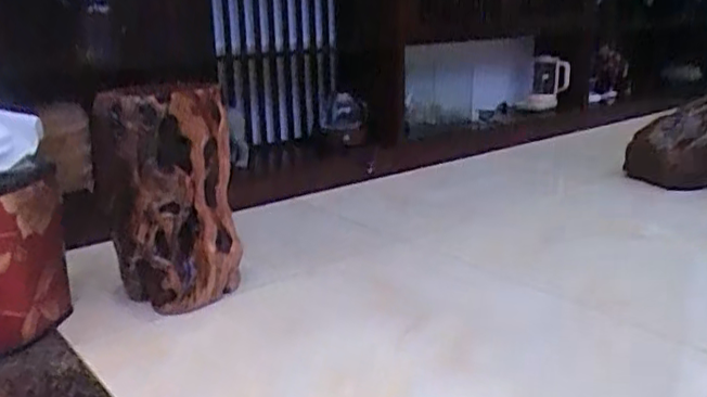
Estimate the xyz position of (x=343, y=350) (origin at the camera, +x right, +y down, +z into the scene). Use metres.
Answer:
(-0.019, 0.277, 1.215)

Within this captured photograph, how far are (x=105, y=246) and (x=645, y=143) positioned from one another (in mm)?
1464

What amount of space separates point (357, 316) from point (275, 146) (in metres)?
1.293

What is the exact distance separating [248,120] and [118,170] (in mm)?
1304

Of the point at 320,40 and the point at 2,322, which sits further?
the point at 320,40

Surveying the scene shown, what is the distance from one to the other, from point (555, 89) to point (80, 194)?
75.73 inches

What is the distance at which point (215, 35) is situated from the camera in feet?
7.562

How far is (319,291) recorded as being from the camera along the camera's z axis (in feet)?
4.676

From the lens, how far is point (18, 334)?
1.173m

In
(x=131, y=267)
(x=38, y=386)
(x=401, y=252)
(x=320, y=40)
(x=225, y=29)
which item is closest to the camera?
(x=38, y=386)

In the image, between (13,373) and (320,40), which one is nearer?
(13,373)

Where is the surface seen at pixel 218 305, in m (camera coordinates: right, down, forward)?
(-0.272, 0.215, 1.349)

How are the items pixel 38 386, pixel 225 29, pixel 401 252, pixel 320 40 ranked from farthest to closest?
pixel 320 40 > pixel 225 29 > pixel 401 252 > pixel 38 386

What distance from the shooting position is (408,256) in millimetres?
1649

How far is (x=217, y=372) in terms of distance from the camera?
1251 millimetres

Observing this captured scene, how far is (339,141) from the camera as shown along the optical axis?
2410 millimetres

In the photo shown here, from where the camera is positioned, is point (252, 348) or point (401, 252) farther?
point (401, 252)

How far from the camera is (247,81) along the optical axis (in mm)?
2413

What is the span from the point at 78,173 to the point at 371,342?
101.1 centimetres

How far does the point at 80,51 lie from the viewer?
171.5 centimetres

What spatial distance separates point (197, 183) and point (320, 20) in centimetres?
149.9

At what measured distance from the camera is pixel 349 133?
2377 mm

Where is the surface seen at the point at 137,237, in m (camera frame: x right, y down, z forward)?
(-0.409, 0.073, 1.263)
